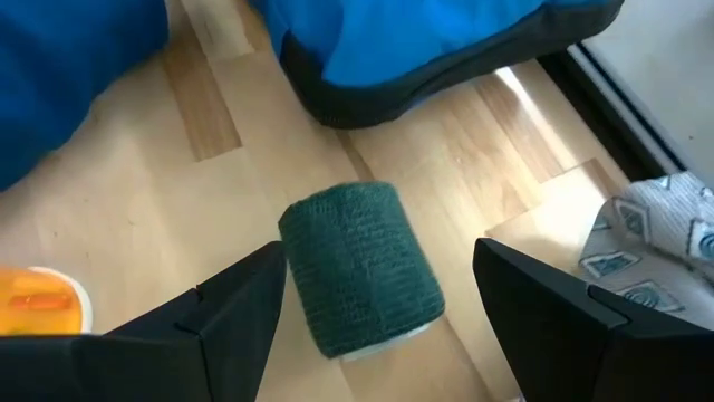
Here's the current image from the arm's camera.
Input: I'd like the distance from the camera to the point at <203, 294>. Roughly is fine.
Output: Around 70 millimeters
Input: How do the point at <471, 299> and the dark green tape roll at <359, 284> compare, which is closer to the camera?
Output: The dark green tape roll at <359, 284>
Input: From where the camera stands, is the point at <157, 79> or the point at <224, 353> closer?
Output: The point at <224, 353>
Input: The point at <413, 194> — depth? Roughly is fine.
Output: Around 176 millimeters
Input: Kindly provide the distance between the point at <157, 79> and the dark green tape roll at <359, 284>. Roughly is fine.
Output: Around 146 millimeters
